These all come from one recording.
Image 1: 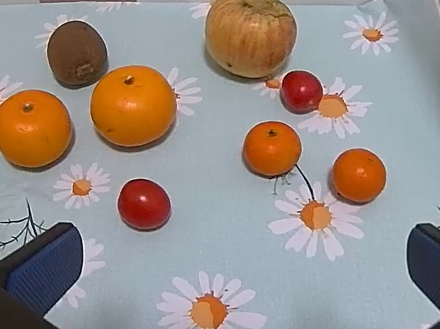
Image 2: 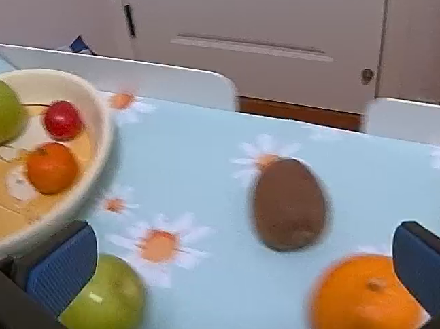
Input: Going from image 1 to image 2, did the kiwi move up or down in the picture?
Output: down
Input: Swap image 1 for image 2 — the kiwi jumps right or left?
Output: right
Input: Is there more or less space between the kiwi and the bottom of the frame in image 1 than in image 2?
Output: more
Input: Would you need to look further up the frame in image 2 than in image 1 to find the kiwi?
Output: no
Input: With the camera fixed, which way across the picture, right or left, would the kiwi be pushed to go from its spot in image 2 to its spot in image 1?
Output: left
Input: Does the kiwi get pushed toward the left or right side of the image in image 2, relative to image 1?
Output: right
